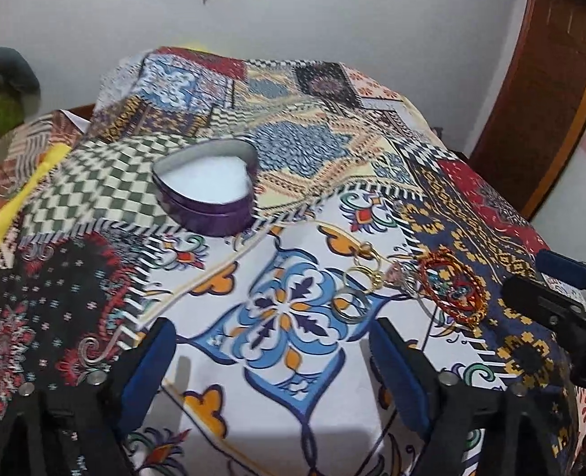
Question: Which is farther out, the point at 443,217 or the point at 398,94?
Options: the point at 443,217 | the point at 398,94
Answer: the point at 398,94

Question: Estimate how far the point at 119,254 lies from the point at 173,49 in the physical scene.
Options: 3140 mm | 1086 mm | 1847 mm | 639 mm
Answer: 639 mm

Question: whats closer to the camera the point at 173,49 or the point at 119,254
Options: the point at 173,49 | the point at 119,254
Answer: the point at 119,254

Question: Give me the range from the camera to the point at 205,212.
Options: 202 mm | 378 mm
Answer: 202 mm

